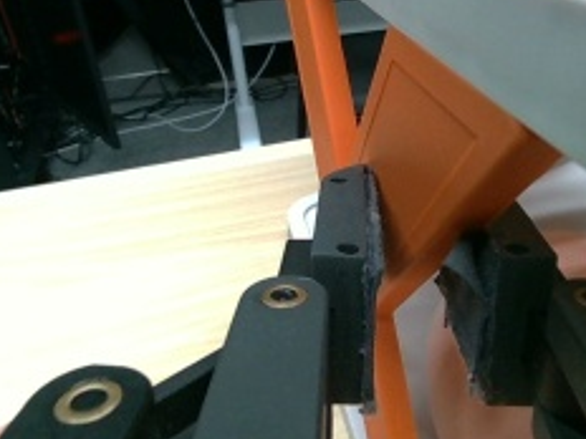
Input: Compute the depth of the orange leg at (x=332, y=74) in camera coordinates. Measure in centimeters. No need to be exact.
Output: approximately 12 cm
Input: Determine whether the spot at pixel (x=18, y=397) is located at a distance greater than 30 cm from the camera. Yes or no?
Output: no
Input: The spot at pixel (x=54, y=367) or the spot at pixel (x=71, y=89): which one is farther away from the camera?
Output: the spot at pixel (x=71, y=89)
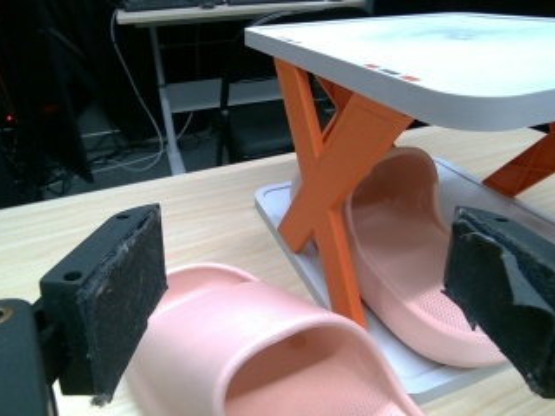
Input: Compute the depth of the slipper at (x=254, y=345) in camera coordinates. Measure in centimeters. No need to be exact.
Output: approximately 15 cm
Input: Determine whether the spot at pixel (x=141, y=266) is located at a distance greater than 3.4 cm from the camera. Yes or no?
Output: yes
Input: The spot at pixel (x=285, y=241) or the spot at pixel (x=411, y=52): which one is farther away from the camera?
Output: the spot at pixel (x=285, y=241)
